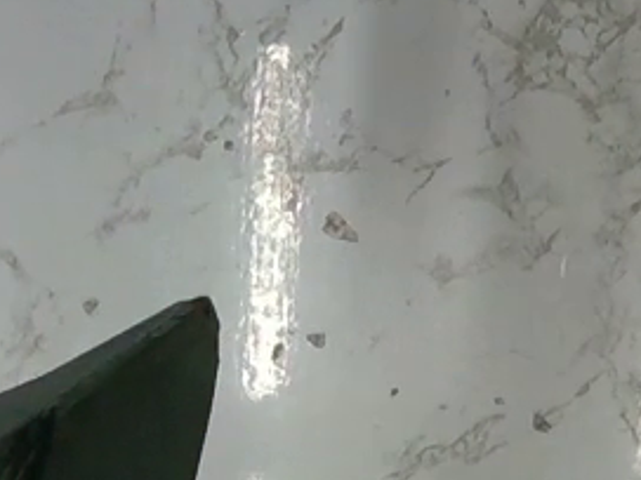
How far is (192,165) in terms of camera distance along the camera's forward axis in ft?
0.87

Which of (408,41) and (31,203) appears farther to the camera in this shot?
(31,203)

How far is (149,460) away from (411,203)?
5.78 inches

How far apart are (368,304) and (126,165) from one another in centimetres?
7.7

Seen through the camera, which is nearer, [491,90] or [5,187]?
[491,90]

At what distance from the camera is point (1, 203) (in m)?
0.28

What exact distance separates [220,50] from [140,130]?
0.104ft

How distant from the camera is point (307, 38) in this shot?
0.25 metres

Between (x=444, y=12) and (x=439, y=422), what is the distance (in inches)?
4.65

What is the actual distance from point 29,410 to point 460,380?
18.1cm

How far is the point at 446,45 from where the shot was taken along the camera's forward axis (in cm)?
24.7

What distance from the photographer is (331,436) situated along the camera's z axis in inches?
10.94

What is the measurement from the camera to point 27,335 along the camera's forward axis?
28.3 cm

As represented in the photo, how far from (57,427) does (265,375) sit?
0.18 m

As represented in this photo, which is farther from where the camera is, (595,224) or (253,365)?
(253,365)

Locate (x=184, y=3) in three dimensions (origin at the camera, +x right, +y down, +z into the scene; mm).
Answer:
(-35, -64, 255)

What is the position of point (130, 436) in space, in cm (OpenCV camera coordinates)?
(-2.2, 2.4, 11.8)

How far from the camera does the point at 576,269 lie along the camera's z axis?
0.26 meters

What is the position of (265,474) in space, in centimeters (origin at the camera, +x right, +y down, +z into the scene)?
(-1.5, 6.9, 28.3)

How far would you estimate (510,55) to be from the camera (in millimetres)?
245

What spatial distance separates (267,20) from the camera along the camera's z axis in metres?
0.25
